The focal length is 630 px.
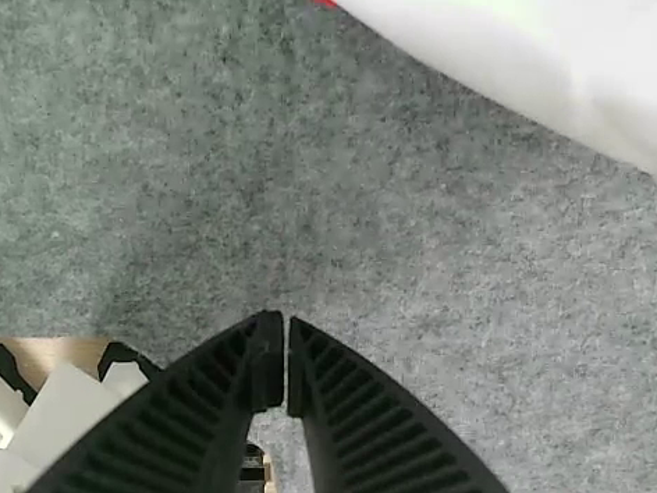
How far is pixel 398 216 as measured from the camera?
224 millimetres

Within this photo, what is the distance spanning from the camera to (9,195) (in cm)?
21.6

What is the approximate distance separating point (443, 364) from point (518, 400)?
1.41 inches

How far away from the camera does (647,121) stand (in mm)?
123

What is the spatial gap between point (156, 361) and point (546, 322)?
150 mm

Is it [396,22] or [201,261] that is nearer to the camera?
[396,22]

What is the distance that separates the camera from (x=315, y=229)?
0.737ft

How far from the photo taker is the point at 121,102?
8.01 inches

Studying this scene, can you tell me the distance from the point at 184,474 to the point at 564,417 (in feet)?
0.699

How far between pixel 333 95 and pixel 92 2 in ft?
0.261

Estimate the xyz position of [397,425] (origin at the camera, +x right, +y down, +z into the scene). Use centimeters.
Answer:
(1.1, 2.8, 10.0)

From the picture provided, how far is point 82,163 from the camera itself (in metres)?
0.212

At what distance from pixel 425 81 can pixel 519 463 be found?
0.550ft

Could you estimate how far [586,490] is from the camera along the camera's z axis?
0.281m

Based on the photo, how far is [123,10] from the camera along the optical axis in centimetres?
19.2

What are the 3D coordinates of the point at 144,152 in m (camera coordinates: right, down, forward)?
(-0.062, -0.032, 0.211)

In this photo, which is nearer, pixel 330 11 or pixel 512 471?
pixel 330 11

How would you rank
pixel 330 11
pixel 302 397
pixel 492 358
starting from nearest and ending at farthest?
pixel 302 397 < pixel 330 11 < pixel 492 358

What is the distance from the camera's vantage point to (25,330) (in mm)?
239

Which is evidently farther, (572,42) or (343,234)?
(343,234)

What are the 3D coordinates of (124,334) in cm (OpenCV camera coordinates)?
(-7.8, 3.4, 24.1)

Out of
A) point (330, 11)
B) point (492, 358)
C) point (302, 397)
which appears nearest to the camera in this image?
point (302, 397)

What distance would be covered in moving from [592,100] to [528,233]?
108 mm
